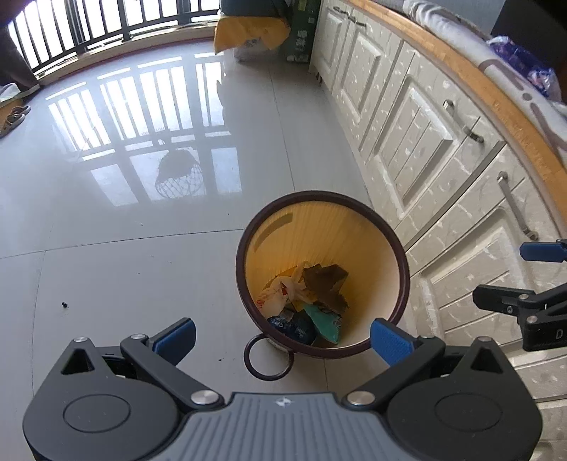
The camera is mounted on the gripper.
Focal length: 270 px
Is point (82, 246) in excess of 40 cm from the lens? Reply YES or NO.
YES
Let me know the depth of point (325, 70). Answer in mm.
883 mm
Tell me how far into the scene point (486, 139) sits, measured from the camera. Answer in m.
0.277 m
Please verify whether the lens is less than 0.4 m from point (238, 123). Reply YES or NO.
NO
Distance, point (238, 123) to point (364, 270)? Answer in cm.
70.9 cm
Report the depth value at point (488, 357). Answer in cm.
7.0 cm
